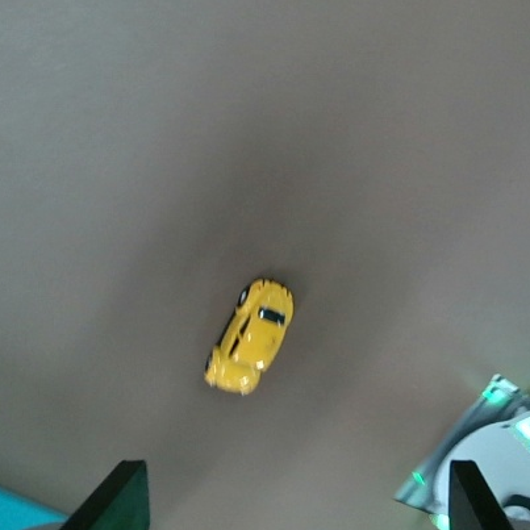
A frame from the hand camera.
Operator: For the yellow beetle car near (243, 353), what's the left/right correction for the gripper?
Robot: Left by 64 mm.
Operator: With 170 mm more along my pointing direction, would I still be short of the yellow beetle car near (243, 353)? True or false?
Robot: True.
